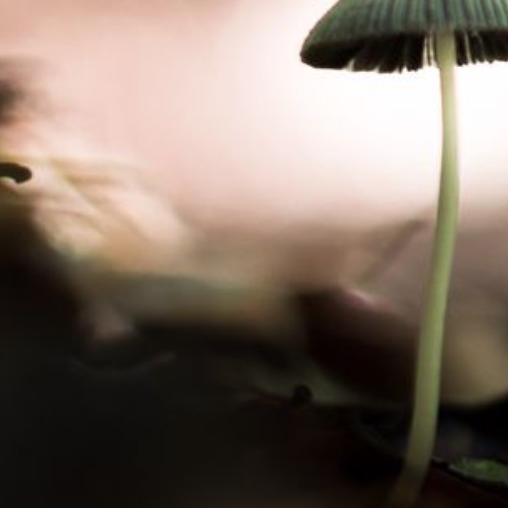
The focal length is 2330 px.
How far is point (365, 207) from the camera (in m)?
0.218
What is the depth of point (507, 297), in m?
0.203
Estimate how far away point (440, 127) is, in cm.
23.3
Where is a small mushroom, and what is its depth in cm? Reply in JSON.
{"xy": [440, 37], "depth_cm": 20.0}
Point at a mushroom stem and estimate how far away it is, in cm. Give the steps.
Position in the image: (433, 290)
Edge pixels: (410, 507), (452, 34)
Size in the image = sqrt((452 - 410)^2 + (507 - 34)^2) = 475 px
Physical size: about 3.7 cm
Distance from the camera = focal length * physical size / size in the image = 2330 * 3.7 / 475 = 18.1 cm
